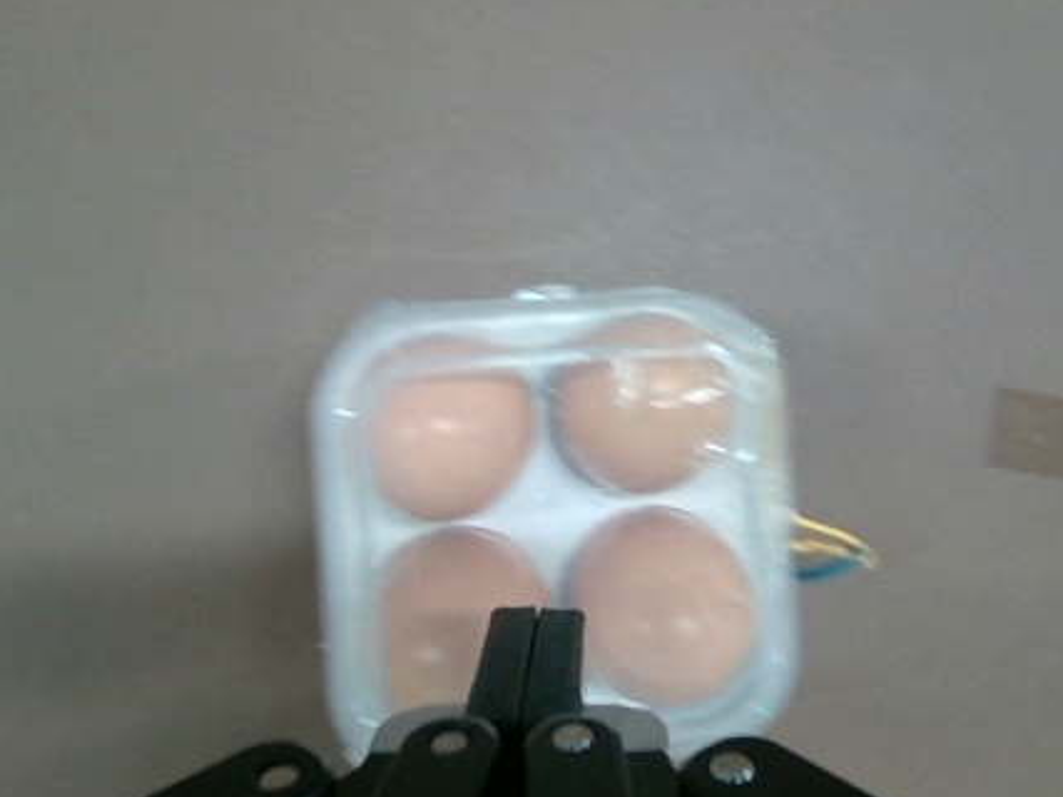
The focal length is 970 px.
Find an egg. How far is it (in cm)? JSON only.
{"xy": [665, 594], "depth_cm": 20.8}
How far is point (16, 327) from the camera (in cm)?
24.0
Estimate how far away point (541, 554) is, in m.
0.22
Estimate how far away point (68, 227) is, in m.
0.24
